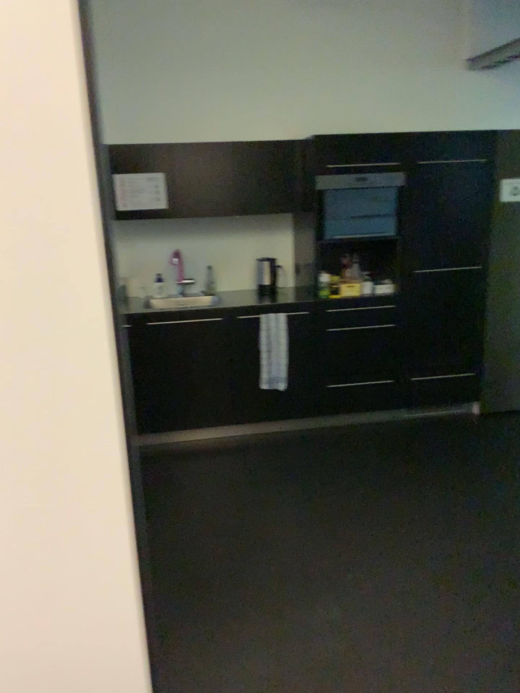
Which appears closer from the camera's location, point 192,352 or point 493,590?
point 493,590

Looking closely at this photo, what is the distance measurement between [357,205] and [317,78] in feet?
3.37

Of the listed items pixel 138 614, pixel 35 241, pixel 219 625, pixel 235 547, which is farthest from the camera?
pixel 235 547

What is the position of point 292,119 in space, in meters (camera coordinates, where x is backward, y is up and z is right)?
(-3.91, 1.50, 0.23)

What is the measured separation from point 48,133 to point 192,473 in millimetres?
2844

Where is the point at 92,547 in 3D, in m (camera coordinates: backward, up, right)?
(-0.78, -0.28, -0.23)

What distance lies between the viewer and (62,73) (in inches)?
25.3

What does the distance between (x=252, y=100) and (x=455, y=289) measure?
185 cm

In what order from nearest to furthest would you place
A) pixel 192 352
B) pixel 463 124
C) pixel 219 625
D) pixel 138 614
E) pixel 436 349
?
pixel 138 614, pixel 219 625, pixel 192 352, pixel 436 349, pixel 463 124

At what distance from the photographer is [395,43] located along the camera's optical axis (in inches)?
154

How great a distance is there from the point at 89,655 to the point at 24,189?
0.64 m

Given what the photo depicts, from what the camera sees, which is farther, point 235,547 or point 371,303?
point 371,303

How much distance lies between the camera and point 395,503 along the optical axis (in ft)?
9.54

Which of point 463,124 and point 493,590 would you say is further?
point 463,124

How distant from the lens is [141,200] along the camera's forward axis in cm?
352

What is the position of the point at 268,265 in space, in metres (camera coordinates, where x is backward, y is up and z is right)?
(-4.14, 0.53, 0.07)

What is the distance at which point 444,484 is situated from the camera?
3.07 m

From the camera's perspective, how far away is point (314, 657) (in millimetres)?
1961

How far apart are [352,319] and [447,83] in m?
1.84

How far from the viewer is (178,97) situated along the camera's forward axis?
377cm

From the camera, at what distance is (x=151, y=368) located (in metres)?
3.56

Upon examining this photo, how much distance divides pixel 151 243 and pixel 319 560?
96.6 inches

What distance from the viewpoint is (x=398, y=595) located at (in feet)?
7.34
